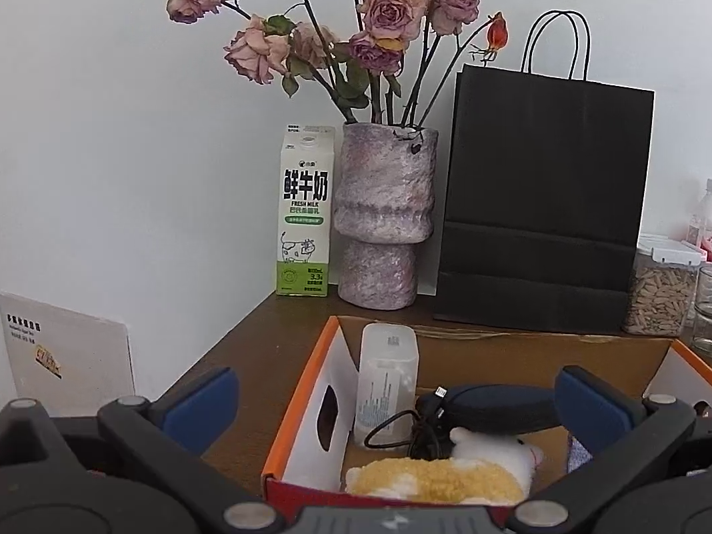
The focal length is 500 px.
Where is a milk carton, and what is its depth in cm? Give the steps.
Position in the image: (303, 212)
Edges: (302, 295), (308, 126)
Size in the image = sqrt((308 - 302)**2 + (295 - 126)**2) = 169 px
Real size ~ 23.4 cm
Distance from the camera = focal length * real size / size in the image = 500 * 23.4 / 169 = 69.2 cm
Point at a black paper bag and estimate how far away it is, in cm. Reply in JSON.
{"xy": [545, 202], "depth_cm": 61.1}
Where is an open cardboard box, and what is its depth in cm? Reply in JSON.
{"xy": [305, 405], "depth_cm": 29.7}
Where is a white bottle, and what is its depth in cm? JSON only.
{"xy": [385, 382], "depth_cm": 34.0}
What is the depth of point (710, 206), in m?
0.648
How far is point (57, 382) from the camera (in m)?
0.924
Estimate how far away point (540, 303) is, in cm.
63.1
